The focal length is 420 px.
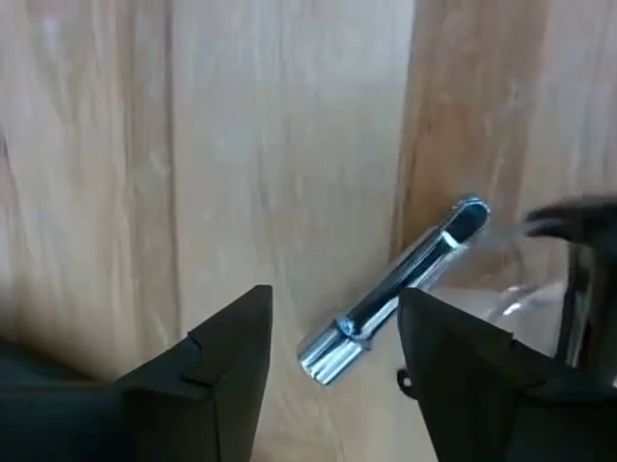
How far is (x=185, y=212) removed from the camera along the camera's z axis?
0.451 feet

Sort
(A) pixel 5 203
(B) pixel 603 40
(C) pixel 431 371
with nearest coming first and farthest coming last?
(C) pixel 431 371, (B) pixel 603 40, (A) pixel 5 203

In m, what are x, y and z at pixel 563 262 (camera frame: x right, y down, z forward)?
(0.074, 0.009, 0.121)

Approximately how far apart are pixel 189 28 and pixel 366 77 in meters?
0.054

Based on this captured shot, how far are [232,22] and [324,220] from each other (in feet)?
0.209

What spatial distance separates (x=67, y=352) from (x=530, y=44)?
0.189m

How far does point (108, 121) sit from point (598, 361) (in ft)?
0.521

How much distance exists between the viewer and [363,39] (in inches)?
4.51

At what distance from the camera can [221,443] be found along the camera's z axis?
62mm

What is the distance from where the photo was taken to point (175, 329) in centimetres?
15.1

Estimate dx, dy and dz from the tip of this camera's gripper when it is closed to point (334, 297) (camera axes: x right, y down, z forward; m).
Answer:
(0.001, 0.002, 0.027)

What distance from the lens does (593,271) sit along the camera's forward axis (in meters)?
0.104

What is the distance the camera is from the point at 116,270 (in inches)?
5.83

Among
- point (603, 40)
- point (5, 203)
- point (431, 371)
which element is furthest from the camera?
point (5, 203)

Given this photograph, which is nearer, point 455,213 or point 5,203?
point 455,213

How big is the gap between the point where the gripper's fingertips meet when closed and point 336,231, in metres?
0.029

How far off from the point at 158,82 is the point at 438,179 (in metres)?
0.090

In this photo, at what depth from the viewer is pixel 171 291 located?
0.481ft

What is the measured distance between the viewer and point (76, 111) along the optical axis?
13.4 centimetres

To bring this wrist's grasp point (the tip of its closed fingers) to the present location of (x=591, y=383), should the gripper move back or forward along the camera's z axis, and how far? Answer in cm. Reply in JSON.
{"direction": "back", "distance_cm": 4.9}

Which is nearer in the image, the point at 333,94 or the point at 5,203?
the point at 333,94

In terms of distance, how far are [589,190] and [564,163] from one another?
0.033 feet

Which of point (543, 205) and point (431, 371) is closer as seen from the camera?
point (431, 371)

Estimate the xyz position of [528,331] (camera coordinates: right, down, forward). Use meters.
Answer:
(0.067, 0.031, 0.128)

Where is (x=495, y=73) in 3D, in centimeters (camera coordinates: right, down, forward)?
(5.0, -4.2, 11.2)

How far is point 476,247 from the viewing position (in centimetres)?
12.4

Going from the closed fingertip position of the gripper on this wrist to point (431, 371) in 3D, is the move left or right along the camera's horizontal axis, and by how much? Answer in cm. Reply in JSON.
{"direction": "right", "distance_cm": 1.8}
